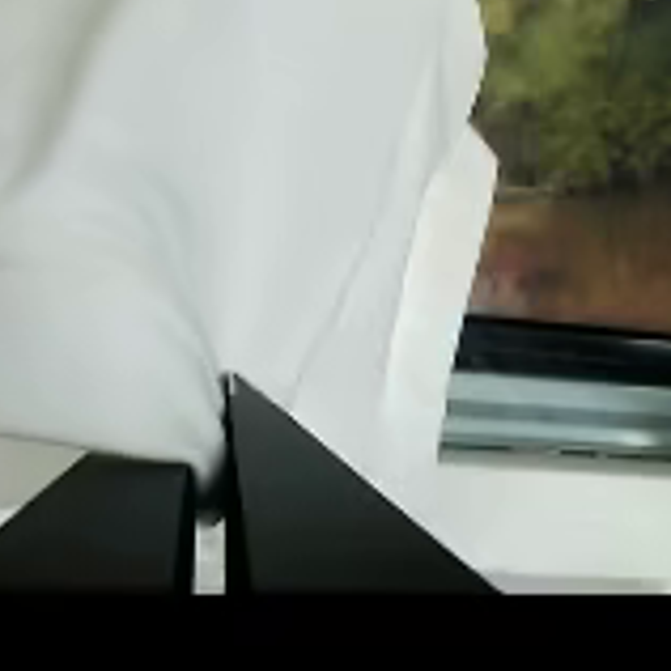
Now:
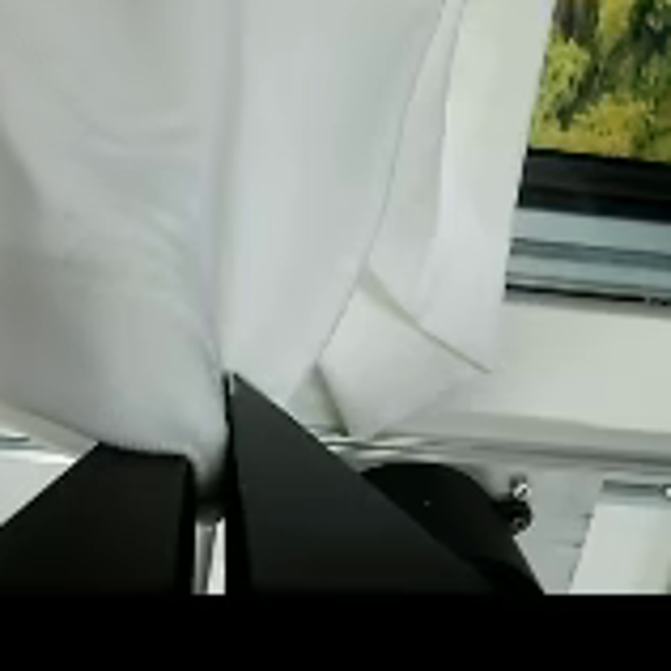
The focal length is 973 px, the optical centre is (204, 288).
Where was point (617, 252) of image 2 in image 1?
[532, 408]
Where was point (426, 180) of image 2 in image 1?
[357, 351]
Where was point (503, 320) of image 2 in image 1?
[424, 477]
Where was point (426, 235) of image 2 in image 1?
[356, 403]
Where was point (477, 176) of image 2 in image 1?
[405, 343]
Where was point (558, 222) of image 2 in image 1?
[478, 382]
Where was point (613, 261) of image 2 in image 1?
[528, 417]
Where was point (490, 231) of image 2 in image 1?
[415, 394]
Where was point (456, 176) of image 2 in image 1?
[385, 343]
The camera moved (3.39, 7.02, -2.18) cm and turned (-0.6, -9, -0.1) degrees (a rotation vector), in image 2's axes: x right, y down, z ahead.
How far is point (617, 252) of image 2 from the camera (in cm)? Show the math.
In image 1: (532, 408)
Lens distortion: small
With the camera's turn undone = (532, 408) rotated by (0.6, 9, 0.1) degrees = (713, 406)
Shift in y = 406 - 252 = 154 px
Pixels from centre = 406 - 288 = 118 px
Depth = (focal length · move down - pixels from centre · move ahead) / shift = (973 · 7.02 - 118 · (-2.18)) / 154 = (6830.46 - (-257.24)) / 154 = 7087.7 / 154 = 46.0 cm
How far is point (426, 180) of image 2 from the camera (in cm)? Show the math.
In image 1: (357, 351)
Lens distortion: small
With the camera's turn undone = (357, 351) rotated by (0.6, 9, 0.1) degrees = (519, 343)
Shift in y = 343 - 180 = 163 px
Pixels from centre = 343 - 288 = 55 px
Depth = (focal length · move down - pixels from centre · move ahead) / shift = (973 · 7.02 - 55 · (-2.18)) / 163 = (6830.46 - (-119.9)) / 163 = 6950.36 / 163 = 42.6 cm
